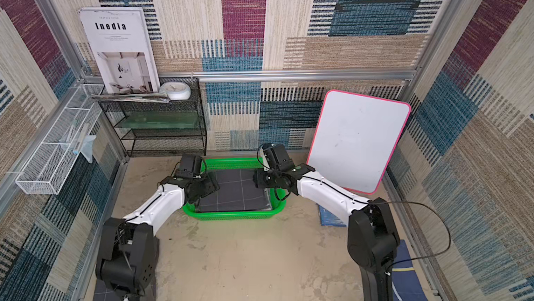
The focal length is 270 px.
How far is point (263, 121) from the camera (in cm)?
114.6
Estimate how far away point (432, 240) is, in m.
0.931
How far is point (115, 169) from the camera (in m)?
1.209
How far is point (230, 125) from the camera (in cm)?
115.9
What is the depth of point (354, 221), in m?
0.528
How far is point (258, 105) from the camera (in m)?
1.091
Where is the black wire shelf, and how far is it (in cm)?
(175, 128), 94.8 cm
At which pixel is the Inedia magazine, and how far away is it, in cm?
(128, 66), 84.6 cm
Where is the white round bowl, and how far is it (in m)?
(175, 91), 0.908 m
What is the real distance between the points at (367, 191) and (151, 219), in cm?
82.1
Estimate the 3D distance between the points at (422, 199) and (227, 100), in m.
0.826
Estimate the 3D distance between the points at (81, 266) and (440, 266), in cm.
123.9
